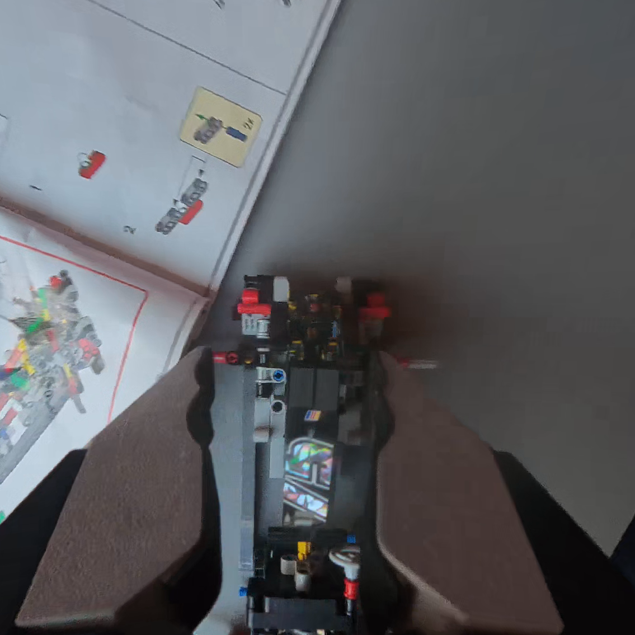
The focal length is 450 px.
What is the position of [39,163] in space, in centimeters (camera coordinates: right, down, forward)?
(-15.1, -7.9, 25.4)

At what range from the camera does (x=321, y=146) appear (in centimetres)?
26.6

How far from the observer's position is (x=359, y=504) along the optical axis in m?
0.246

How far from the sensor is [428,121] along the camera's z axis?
0.271m

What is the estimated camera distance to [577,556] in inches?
2.68

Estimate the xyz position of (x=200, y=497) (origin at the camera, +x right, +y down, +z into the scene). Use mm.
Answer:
(-21, 33, 76)

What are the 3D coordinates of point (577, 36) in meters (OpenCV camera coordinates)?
(0.136, -0.143, 0.279)

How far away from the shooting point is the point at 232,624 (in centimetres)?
23.9

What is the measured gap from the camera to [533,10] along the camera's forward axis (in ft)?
0.912

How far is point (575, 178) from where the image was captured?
10.78 inches

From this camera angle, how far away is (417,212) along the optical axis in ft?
0.875

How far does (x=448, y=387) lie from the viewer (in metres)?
0.261
